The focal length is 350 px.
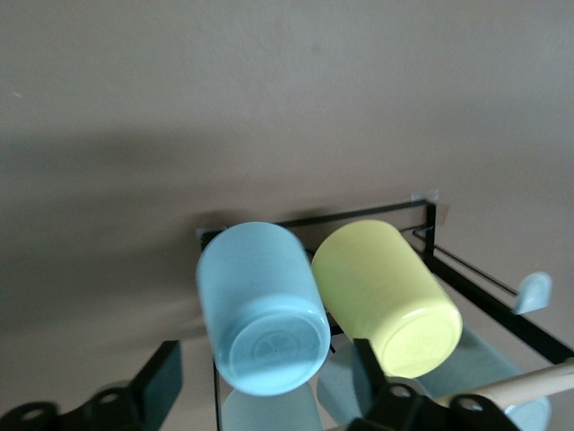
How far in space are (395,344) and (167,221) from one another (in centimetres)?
20.5

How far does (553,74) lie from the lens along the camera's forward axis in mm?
346

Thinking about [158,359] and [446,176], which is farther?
[446,176]

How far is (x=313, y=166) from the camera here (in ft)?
1.03

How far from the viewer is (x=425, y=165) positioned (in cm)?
34.2

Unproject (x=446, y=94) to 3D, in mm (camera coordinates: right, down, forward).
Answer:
(146, -117, 323)

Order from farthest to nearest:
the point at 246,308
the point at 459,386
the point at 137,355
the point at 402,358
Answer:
the point at 137,355, the point at 459,386, the point at 402,358, the point at 246,308

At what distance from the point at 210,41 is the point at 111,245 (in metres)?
0.18

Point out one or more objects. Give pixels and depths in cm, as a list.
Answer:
- light blue cup (264, 315): 16.1 cm

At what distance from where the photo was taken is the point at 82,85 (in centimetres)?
24.9

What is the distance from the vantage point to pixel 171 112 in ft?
0.89

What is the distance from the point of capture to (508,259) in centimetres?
41.2

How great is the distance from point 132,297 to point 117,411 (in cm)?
22.8

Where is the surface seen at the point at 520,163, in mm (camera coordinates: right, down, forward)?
(249, -60, 372)

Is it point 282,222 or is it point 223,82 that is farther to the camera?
point 282,222

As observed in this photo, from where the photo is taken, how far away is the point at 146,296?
312 millimetres

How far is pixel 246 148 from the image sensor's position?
0.962ft

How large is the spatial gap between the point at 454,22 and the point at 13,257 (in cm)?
41.8
